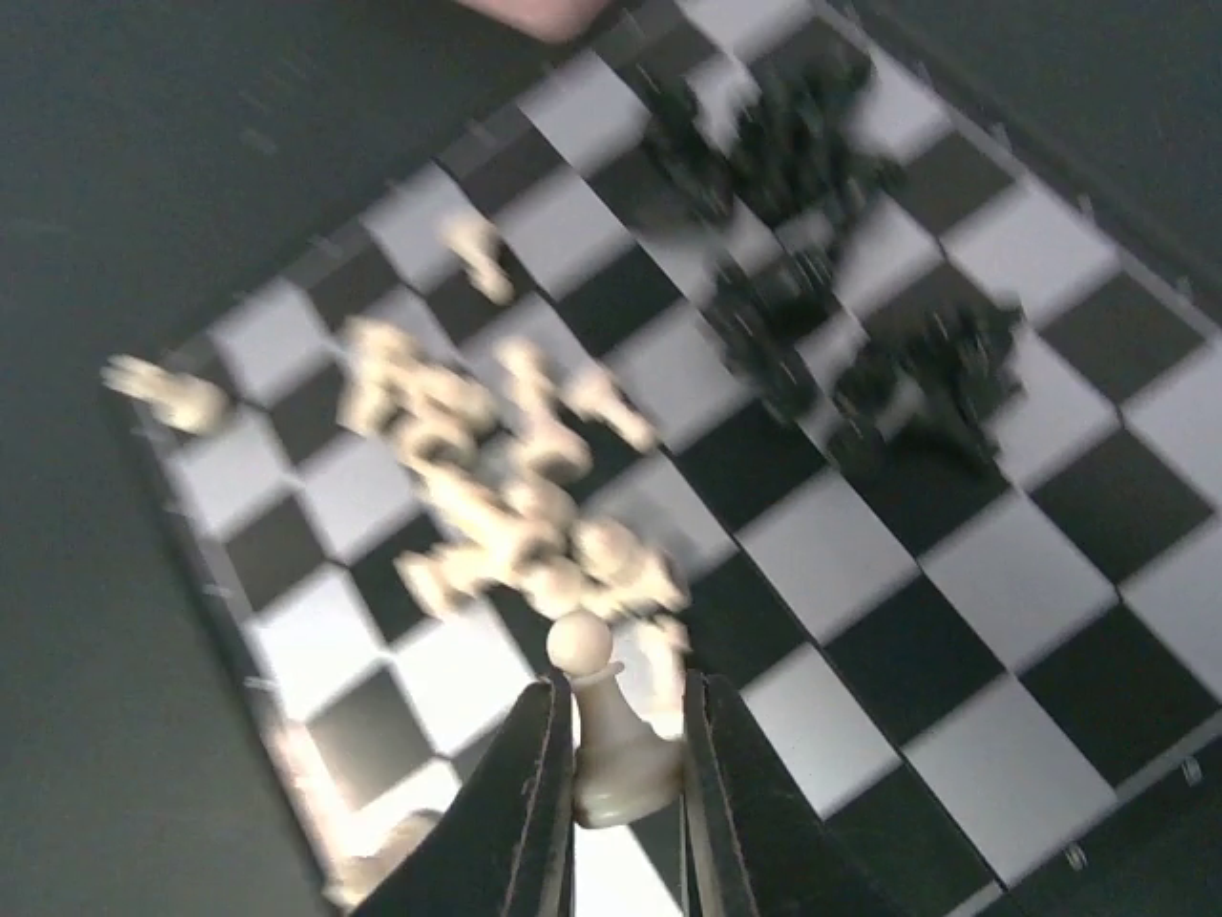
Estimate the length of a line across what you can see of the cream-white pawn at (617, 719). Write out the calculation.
Actual span ≈ 2.3 cm
Edges: (601, 619), (634, 821)
Apparent span = √((634 - 601)² + (821 - 619)²) = 205 px
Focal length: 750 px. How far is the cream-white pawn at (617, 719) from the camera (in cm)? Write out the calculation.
Distance from the camera = focal length × actual span / apparent span = 750 × 2.3 / 205 = 8.4 cm
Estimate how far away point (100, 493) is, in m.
0.26
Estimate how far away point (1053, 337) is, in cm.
19.3
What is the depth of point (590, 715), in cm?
8.8
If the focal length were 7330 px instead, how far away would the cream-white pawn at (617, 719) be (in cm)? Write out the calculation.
Distance from the camera = focal length × actual span / apparent span = 7330 × 2.3 / 205 = 82.2 cm
